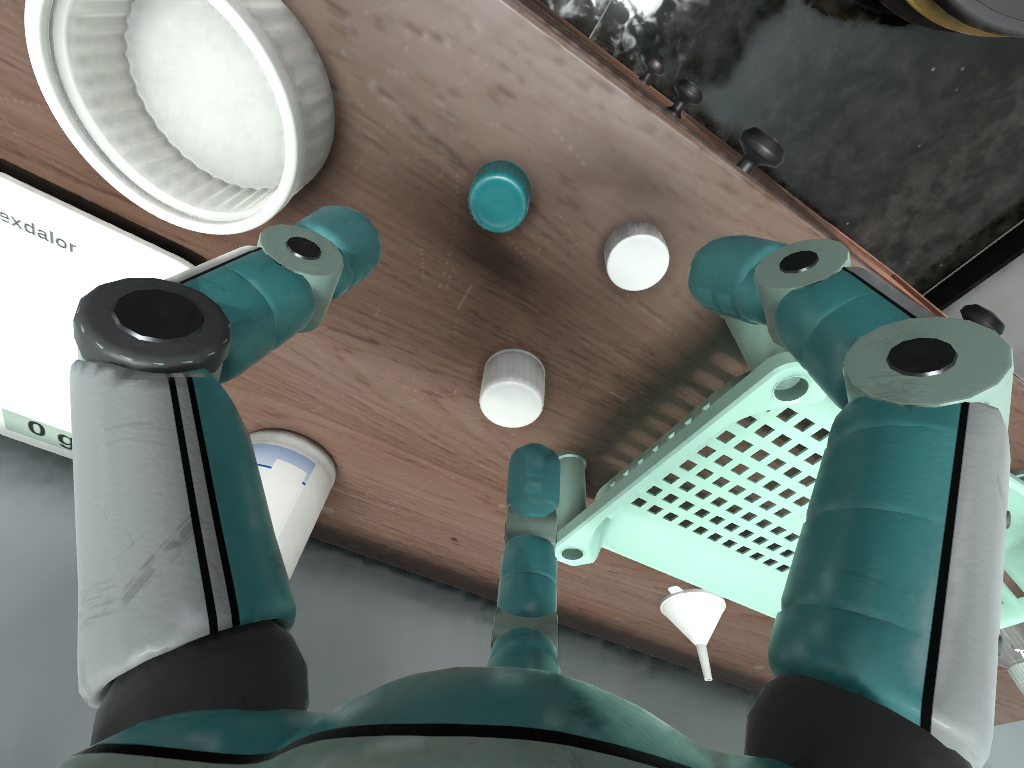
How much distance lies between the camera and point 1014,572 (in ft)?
0.971

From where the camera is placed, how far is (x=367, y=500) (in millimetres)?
385

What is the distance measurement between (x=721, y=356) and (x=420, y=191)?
18.6cm

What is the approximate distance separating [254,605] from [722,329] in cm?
25.9

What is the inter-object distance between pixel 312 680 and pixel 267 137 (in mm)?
381

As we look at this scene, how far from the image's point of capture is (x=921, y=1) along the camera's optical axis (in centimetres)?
63.6

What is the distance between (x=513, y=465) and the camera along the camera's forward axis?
0.160 meters

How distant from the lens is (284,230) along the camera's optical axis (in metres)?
0.096

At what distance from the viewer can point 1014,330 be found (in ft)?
2.959

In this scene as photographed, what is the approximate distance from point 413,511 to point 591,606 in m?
0.214

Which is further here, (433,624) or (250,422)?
(433,624)

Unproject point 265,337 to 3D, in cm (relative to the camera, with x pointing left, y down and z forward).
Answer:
(4.3, -0.8, 8.2)

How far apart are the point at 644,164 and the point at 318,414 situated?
0.254 metres

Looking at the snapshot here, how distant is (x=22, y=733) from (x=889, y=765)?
440 mm

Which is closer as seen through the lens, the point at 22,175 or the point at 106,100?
the point at 106,100

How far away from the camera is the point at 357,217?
0.366 ft

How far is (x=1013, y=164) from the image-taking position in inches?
35.39

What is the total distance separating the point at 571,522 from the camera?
10.77 inches

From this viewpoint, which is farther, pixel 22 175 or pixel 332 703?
pixel 332 703

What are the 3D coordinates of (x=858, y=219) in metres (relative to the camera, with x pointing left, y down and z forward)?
(-0.721, -0.342, 0.983)

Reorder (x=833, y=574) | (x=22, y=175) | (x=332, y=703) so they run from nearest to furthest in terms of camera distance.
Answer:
(x=833, y=574)
(x=22, y=175)
(x=332, y=703)

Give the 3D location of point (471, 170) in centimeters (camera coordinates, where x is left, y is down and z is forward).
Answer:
(1.9, -9.8, 21.6)

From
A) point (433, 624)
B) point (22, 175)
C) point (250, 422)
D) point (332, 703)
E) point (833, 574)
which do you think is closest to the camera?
point (833, 574)
